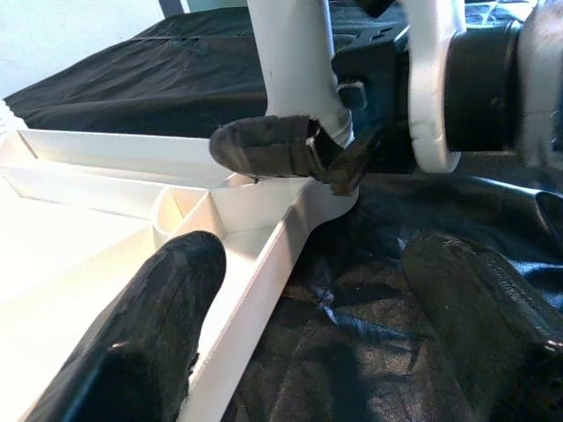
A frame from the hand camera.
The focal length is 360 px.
1. Which is at a greater distance from the camera, the spot at (150, 233) or the spot at (60, 223)? Return JSON.
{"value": "spot at (60, 223)"}
2. Which is at a greater distance from the camera, the spot at (114, 57) or the spot at (244, 261)? Return JSON.
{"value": "spot at (114, 57)"}
3. Which is at a greater distance from the camera, the spot at (345, 69) or the spot at (298, 324)? Return JSON.
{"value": "spot at (298, 324)"}
4. Range to the spot at (387, 218)? [millimetres] Return JSON.
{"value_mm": 210}
